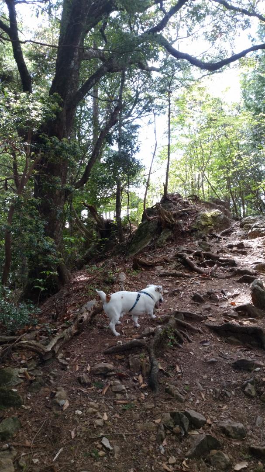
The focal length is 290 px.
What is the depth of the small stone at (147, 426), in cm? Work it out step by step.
Endpoints: (135, 427), (156, 426)
Actual size ≈ 24.1 cm
Size in pixels = √((156 - 135)² + (427 - 426)²) = 21 px
Distance from the camera = focal length · actual size / size in pixels = 290 · 24.1 / 21 = 332.8 cm
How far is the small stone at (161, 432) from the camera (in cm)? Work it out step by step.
Endpoints: (161, 423), (161, 443)
Actual size ≈ 22.2 cm
Size in pixels = 443 - 423 = 20 px
Distance from the camera = focal length · actual size / size in pixels = 290 · 22.2 / 20 = 321.9 cm
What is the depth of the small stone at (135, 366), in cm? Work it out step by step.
Endpoints: (134, 357), (134, 373)
Actual size ≈ 23.3 cm
Size in pixels = 373 - 357 = 16 px
Distance from the camera = focal length · actual size / size in pixels = 290 · 23.3 / 16 = 422.3 cm
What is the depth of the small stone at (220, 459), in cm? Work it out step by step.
Endpoints: (210, 460), (230, 460)
Actual size ≈ 20.1 cm
Size in pixels = 230 - 210 = 20 px
Distance from the camera = focal length · actual size / size in pixels = 290 · 20.1 / 20 = 291.4 cm
